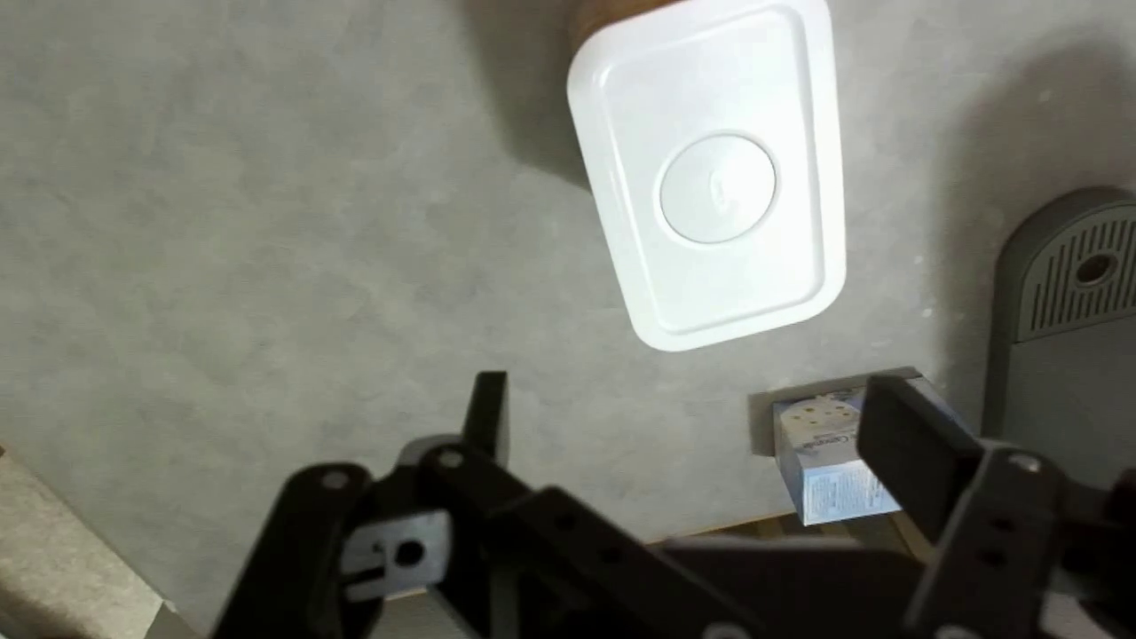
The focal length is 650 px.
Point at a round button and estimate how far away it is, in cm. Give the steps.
Location: (720, 180)
Edges: (668, 221), (767, 155)
Size in the image = sqrt((767 - 668)^2 + (221 - 155)^2) = 119 px
Real size: about 5.1 cm
Depth = focal length * real size / size in the image = 650 * 5.1 / 119 = 27.9 cm
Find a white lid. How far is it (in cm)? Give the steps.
Location: (704, 78)
Edges: (596, 197), (838, 137)
Size in the image = sqrt((838 - 596)^2 + (197 - 137)^2) = 249 px
Real size: about 10.6 cm
Depth = focal length * real size / size in the image = 650 * 10.6 / 249 = 27.7 cm
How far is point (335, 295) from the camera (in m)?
0.50
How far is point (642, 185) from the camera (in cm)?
28.4
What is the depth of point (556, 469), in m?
0.61
